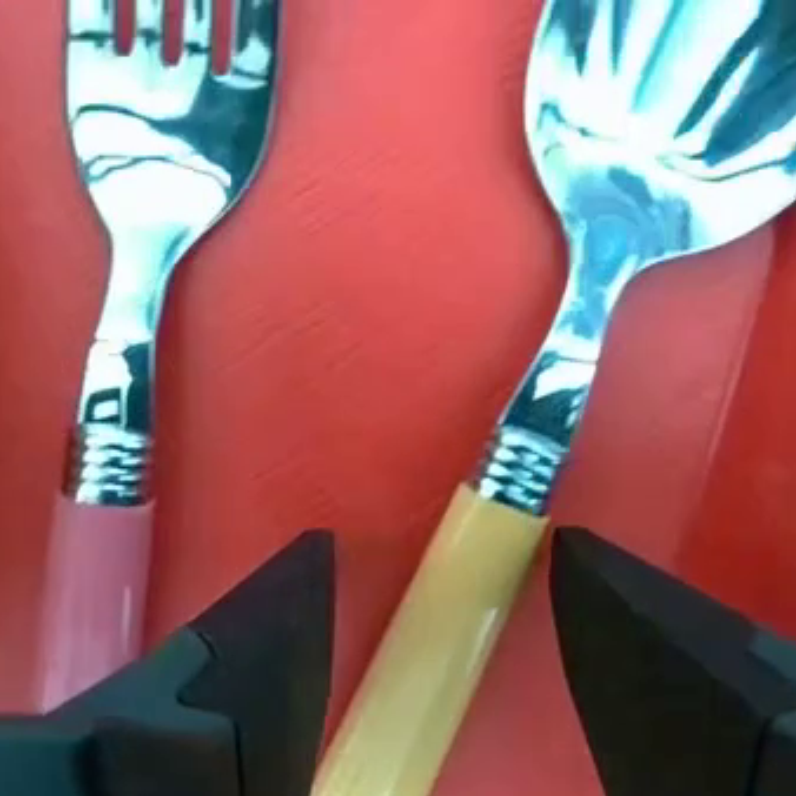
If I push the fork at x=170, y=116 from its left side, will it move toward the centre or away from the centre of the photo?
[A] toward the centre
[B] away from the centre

A

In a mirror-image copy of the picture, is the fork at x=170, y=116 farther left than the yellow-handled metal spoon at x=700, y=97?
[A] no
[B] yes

A

